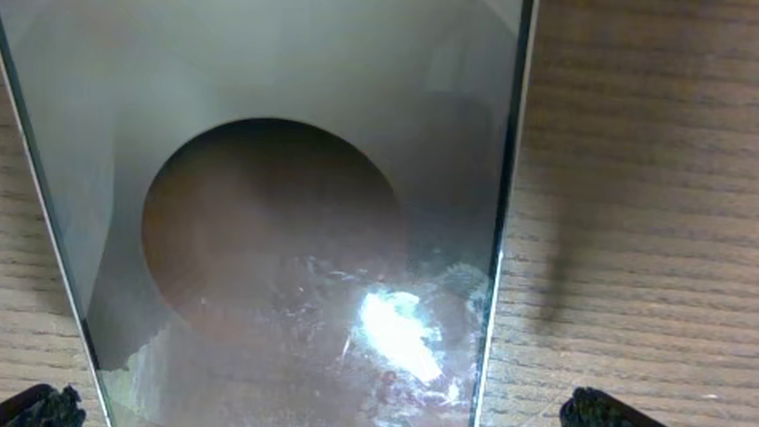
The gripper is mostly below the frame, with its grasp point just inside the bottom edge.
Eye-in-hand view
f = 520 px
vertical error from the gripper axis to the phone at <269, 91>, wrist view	Up 57 mm.
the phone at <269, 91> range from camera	77 mm.
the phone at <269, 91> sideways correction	Left 7 mm.
